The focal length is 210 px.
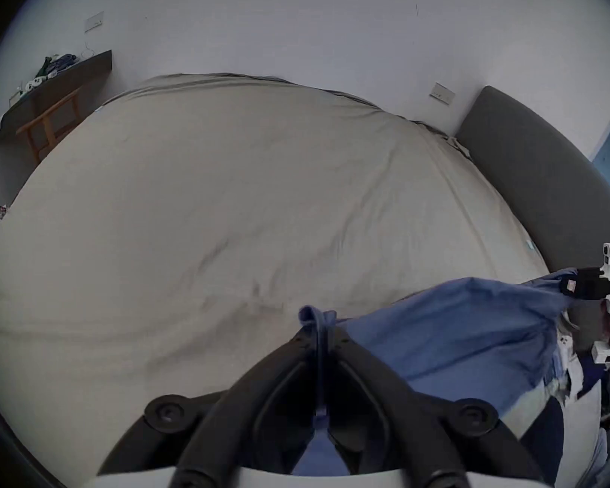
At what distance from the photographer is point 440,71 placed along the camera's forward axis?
0.782 meters

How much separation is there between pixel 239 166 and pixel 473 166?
1.240m

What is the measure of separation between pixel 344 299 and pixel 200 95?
0.862 metres

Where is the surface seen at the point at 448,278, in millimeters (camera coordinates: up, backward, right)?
(-71, -354, 282)

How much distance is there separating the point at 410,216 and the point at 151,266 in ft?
1.631

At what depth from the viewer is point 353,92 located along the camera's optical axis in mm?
961

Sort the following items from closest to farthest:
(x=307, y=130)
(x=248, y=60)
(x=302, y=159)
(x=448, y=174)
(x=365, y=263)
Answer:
(x=365, y=263) → (x=302, y=159) → (x=307, y=130) → (x=448, y=174) → (x=248, y=60)

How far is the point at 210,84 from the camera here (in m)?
0.714

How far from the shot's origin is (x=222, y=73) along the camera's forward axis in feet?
2.697

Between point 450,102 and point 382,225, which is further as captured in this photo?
point 450,102

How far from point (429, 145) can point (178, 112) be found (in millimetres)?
1043

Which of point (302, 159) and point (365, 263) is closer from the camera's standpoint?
point (365, 263)

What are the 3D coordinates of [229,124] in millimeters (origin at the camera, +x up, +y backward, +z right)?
(331, -513, -218)

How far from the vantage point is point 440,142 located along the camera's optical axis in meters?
0.958

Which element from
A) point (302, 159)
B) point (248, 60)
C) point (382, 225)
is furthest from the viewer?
point (248, 60)

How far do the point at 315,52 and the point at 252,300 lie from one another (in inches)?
45.44

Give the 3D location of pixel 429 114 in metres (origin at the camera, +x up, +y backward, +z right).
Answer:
(0.825, -1.031, 0.774)

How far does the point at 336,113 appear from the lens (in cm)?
74.4

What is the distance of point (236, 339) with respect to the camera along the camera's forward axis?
0.222m

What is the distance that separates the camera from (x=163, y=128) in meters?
0.449

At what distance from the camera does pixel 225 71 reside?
2.699 feet

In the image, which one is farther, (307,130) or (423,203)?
(307,130)

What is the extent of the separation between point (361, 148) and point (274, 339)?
567 millimetres
